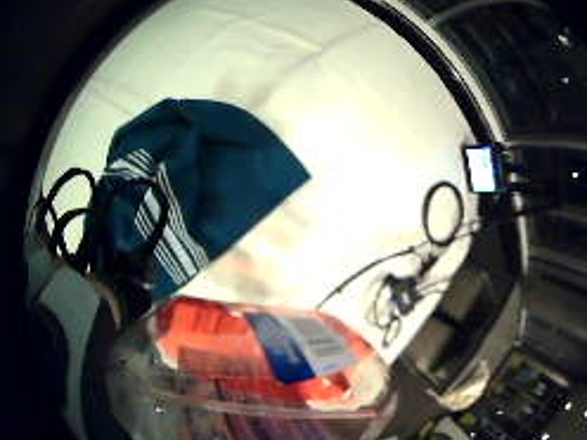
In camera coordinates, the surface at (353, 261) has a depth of 317 millimeters.
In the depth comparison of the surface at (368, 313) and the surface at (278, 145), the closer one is the surface at (278, 145).
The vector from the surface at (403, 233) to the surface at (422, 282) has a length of 146 millimeters.
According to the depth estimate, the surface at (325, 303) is 314 millimeters from the camera.
